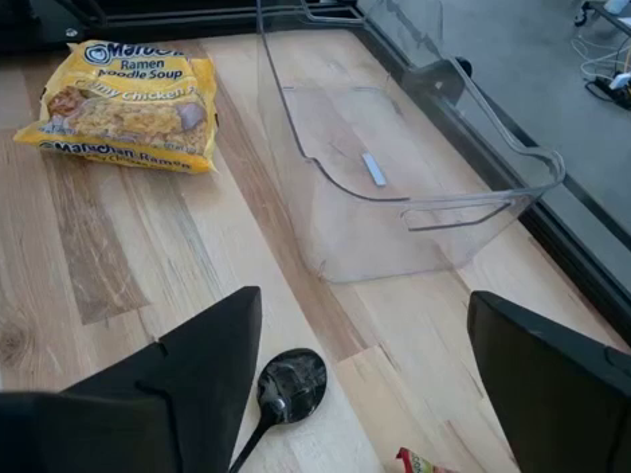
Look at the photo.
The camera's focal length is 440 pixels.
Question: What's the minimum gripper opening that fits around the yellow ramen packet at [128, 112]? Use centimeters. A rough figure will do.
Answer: 13 cm

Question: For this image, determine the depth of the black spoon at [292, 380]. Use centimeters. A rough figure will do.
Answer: 26 cm

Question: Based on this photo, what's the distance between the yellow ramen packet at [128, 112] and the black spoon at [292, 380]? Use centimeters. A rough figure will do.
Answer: 23 cm

